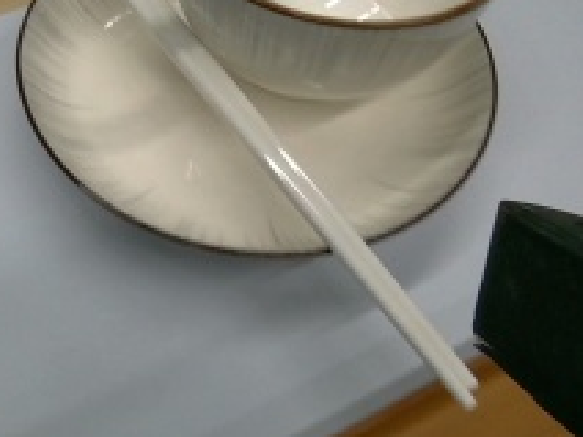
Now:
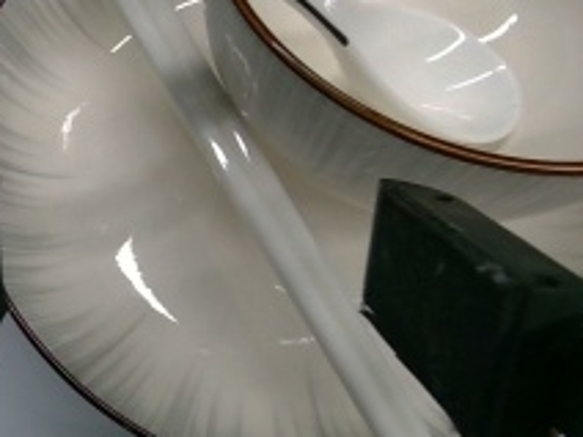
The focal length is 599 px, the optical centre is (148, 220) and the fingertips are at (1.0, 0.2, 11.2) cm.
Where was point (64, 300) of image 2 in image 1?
[101, 175]
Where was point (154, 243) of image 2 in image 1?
[158, 143]
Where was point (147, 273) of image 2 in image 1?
[153, 161]
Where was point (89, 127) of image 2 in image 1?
[103, 78]
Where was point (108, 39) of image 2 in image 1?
[106, 20]
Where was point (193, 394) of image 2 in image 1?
[193, 223]
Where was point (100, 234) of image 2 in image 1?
[119, 140]
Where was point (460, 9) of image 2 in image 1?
out of view
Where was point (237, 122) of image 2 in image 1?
[203, 48]
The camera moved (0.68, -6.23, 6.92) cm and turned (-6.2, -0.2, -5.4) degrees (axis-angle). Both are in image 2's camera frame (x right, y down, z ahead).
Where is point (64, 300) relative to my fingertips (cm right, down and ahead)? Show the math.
Same point in image 1: (101, 175)
Lens distortion: small
Corrected for the turn = (101, 175) rotated by (6.2, 0.2, 5.4) degrees = (110, 105)
Shift in y = 105 - 300 = -195 px
Pixels from centre = 105 - 220 = -115 px
Depth = (focal length × move down - pixels from centre × move ahead) / shift = (599 × (-6.23) - (-115) × 6.92) / (-195) = (-3731.77 - (-795.8)) / (-195) = -2935.97 / (-195) = 15.1 cm
Right of the camera = (x - centre x) × depth / focal length = (64 - 148) × 15.1 / 599 = -2.1 cm
Down from the camera = (y - centre y) × depth / focal length = (300 - 220) × 15.1 / 599 = 2.0 cm
Offset = (right, down, depth) - fingertips = (-2.1, 2.0, 15.1) - (1.0, 0.2, 11.2) = (-3.1, 1.8, 3.9) cm
Between the fingers? no
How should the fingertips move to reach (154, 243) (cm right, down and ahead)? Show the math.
Same point in image 1: (158, 143)
Lens distortion: small
Corrected for the turn = (158, 143) rotated by (6.2, 0.2, 5.4) degrees = (171, 77)
Shift in y = 77 - 243 = -166 px
Pixels from centre = 77 - 220 = -143 px
Depth = (focal length × move down - pixels from centre × move ahead) / shift = (599 × (-6.23) - (-143) × 6.92) / (-166) = (-3731.77 - (-989.56)) / (-166) = -2742.21 / (-166) = 16.5 cm
Right of the camera = (x - centre x) × depth / focal length = (154 - 148) × 16.5 / 599 = 0.2 cm
Down from the camera = (y - centre y) × depth / focal length = (243 - 220) × 16.5 / 599 = 0.6 cm
Offset = (right, down, depth) - fingertips = (0.2, 0.6, 16.5) - (1.0, 0.2, 11.2) = (-0.8, 0.4, 5.3) cm
Between the fingers? no
